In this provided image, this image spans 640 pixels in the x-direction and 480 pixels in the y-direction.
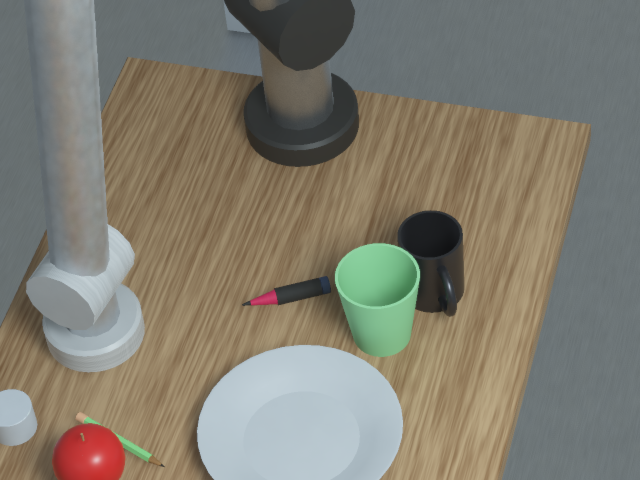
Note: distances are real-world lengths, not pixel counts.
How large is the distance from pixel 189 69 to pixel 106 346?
0.44m

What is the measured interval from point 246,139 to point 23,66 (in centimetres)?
136.2

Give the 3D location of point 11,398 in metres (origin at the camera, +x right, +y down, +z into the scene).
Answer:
(-0.310, 0.159, 2.068)

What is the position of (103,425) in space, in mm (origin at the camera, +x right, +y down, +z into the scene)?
(-219, 188, 2081)

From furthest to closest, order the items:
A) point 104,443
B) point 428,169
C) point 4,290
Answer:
point 4,290 > point 428,169 > point 104,443

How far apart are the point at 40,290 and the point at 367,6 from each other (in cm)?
169.1

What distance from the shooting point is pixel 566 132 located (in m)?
2.30

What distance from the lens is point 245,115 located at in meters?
2.31

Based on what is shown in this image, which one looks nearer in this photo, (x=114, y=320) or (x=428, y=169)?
(x=114, y=320)

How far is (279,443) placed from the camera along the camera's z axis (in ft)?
6.71

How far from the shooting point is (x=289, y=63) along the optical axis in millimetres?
2166

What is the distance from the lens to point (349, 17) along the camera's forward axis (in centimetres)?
217.8

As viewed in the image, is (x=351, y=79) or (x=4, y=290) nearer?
(x=4, y=290)

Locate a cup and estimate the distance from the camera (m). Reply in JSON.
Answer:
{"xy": [380, 287], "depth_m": 2.123}

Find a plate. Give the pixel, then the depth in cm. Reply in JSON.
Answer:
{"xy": [300, 418], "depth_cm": 206.3}

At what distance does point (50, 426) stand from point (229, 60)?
1578 millimetres

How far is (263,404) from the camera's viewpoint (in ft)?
6.82

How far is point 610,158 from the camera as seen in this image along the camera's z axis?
3.36m

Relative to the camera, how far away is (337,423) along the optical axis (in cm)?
205.6
